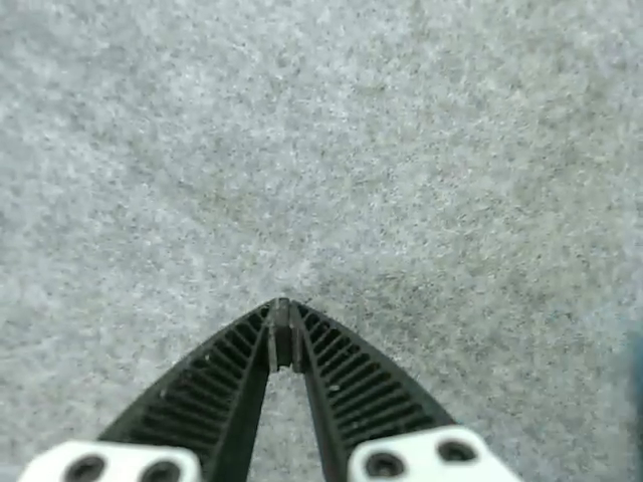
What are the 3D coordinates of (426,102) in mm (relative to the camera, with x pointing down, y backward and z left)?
(-42, -142, -36)

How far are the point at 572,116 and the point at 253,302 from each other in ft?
0.383

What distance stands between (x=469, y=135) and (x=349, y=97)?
4.0 centimetres

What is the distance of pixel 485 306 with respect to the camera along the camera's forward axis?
0.147 m

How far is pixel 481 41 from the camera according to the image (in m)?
0.143

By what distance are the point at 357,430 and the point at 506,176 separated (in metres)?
0.100

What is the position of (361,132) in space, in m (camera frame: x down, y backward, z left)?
(-0.033, -0.141, -0.016)

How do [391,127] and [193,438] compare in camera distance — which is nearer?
[193,438]

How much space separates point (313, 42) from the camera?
139 millimetres

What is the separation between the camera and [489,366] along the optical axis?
0.148 m

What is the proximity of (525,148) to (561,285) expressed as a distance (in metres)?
0.046

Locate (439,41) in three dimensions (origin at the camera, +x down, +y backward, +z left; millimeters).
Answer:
(-60, -142, -40)

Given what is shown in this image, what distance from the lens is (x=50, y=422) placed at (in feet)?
0.453

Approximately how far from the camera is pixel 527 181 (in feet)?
0.479

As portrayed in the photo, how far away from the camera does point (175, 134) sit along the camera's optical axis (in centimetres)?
13.7

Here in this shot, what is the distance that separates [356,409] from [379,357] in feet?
0.049

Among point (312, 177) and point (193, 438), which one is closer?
point (193, 438)

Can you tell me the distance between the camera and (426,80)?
0.466 ft

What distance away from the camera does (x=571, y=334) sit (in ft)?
0.491

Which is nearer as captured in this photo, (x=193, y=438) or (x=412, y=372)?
(x=193, y=438)

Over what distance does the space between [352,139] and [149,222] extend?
0.067m
